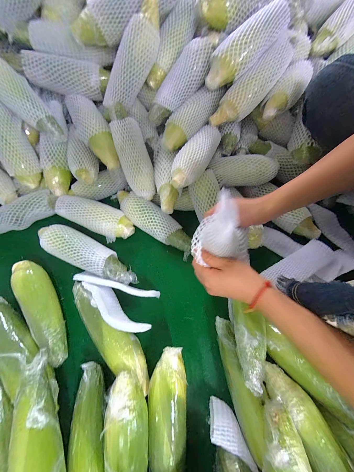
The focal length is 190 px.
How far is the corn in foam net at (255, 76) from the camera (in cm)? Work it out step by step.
Endpoints: (290, 40), (212, 125)
Physical size ≈ 26.9 cm
Apparent size = √((290 − 212)² + (125 − 40)²) = 115 px
Depth = focal length × physical size ÷ apparent size = 190 × 26.9 ÷ 115 = 44.4 cm
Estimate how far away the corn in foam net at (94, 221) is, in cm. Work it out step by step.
Endpoints: (60, 196), (131, 235)
Physical size ≈ 21.2 cm
Apparent size = √((131 − 60)² + (235 − 196)²) = 81 px
Depth = focal length × physical size ÷ apparent size = 190 × 21.2 ÷ 81 = 49.7 cm
